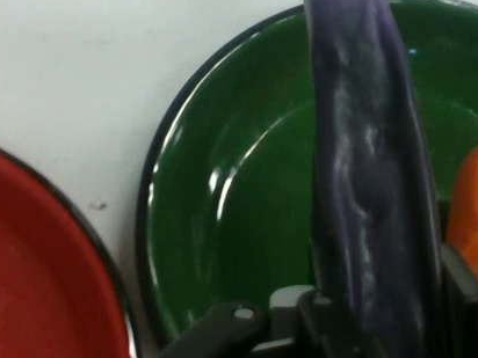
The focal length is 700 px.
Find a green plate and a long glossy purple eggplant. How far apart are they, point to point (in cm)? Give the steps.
Green plate: at (223, 226), depth ≈ 30.0 cm
Long glossy purple eggplant: at (375, 212), depth ≈ 16.2 cm
Gap in the image plane ≈ 4.8 cm
Depth gap = 30.0 - 16.2 = 13.8 cm
Straight-line distance = √(gap in the image plane² + depth gap²) = √(4.8² + 13.8²) = 14.6 cm
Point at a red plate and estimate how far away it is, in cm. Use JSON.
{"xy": [16, 336], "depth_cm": 28.2}
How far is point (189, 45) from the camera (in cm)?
34.6
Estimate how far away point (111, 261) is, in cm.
26.8
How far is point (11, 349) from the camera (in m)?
0.280
